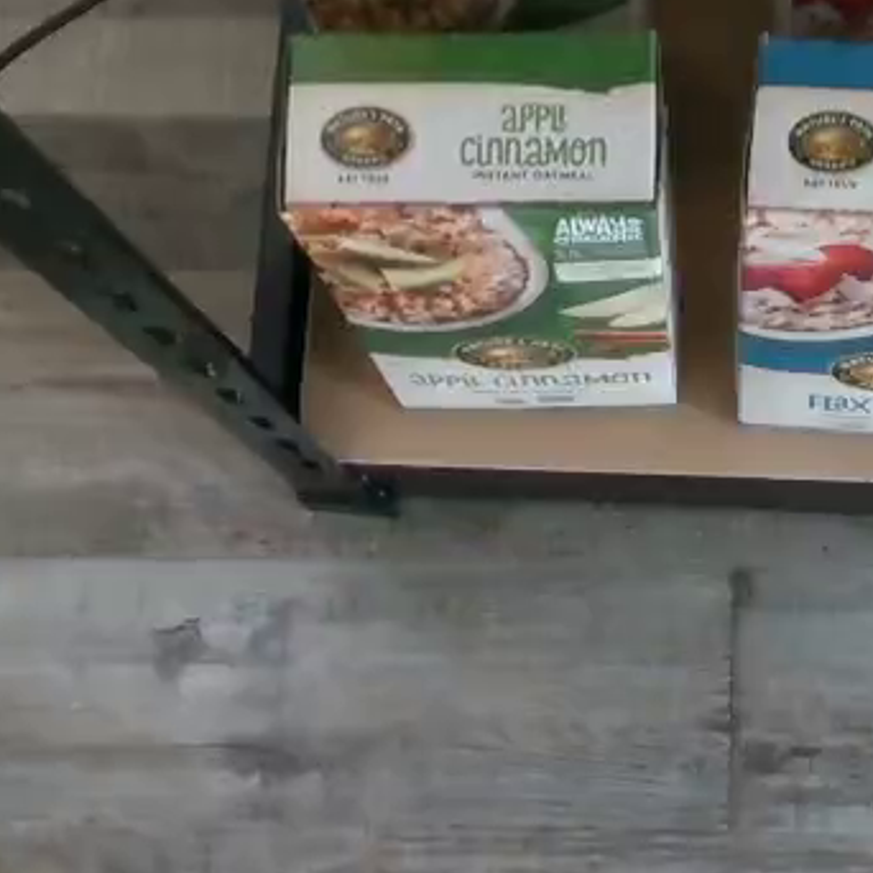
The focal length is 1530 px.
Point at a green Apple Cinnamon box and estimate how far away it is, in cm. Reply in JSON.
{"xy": [473, 177], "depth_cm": 50.4}
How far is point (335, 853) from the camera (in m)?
0.759
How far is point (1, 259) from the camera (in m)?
0.816
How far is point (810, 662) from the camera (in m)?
0.758
